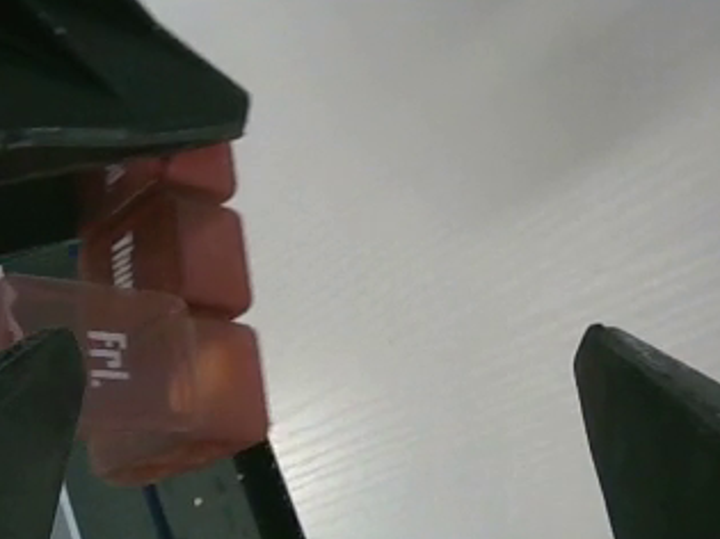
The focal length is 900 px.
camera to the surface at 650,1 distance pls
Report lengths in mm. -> 294 mm
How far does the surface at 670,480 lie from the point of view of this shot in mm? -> 112 mm
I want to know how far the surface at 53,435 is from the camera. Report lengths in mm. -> 135 mm
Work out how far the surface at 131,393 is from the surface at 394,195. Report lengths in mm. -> 191 mm
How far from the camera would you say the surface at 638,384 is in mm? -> 122 mm
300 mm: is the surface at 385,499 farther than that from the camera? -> yes
